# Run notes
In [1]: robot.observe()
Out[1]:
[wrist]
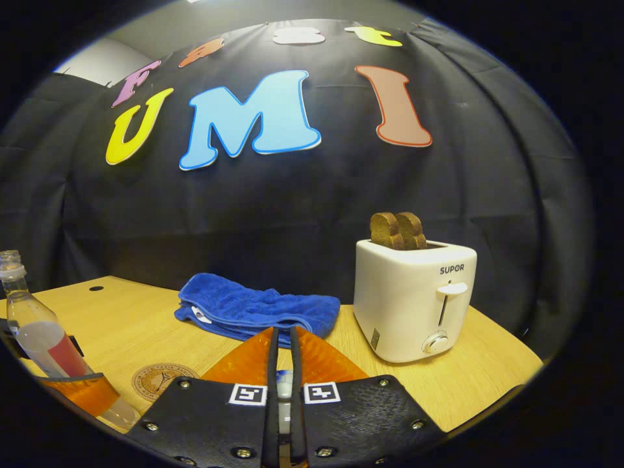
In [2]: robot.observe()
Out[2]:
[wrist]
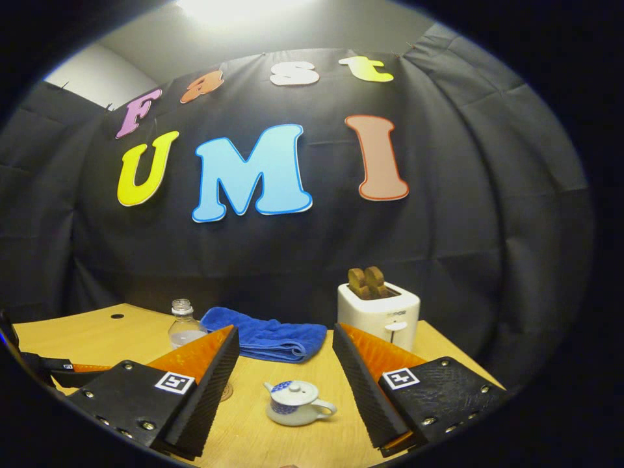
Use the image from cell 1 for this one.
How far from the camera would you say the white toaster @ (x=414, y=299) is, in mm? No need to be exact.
Depth: 191 millimeters.
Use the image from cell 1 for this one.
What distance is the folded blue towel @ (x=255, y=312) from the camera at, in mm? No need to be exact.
Around 341 millimeters.
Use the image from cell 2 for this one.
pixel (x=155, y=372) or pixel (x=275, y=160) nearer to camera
Pixel (x=155, y=372).
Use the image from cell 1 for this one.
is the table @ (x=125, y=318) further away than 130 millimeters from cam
yes
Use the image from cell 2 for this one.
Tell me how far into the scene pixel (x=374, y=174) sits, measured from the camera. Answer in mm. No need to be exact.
Maybe 552 millimeters.
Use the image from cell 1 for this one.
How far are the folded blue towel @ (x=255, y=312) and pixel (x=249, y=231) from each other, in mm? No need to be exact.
About 199 millimeters.
